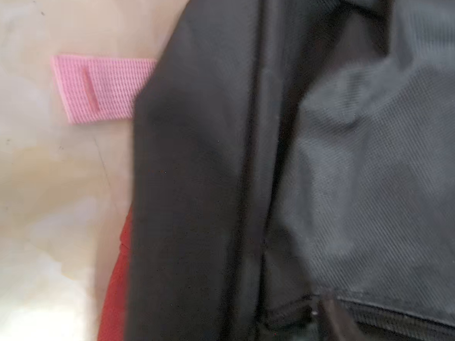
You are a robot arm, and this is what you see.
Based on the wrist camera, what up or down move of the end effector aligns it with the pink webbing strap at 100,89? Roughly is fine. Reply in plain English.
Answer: The vertical component of the pink webbing strap at 100,89's offset from the gripper axis, in the wrist image, is 6 centimeters up.
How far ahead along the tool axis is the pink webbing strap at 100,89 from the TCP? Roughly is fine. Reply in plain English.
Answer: Moving straight along its axis, the tool tip reaches the level of the pink webbing strap at 100,89 after 5 centimeters.
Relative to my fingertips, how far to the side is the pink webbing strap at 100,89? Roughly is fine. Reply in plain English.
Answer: The lateral offset of the pink webbing strap at 100,89 from the gripper fingertips is 7 centimeters to the left.
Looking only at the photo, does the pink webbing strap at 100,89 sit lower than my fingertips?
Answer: No.
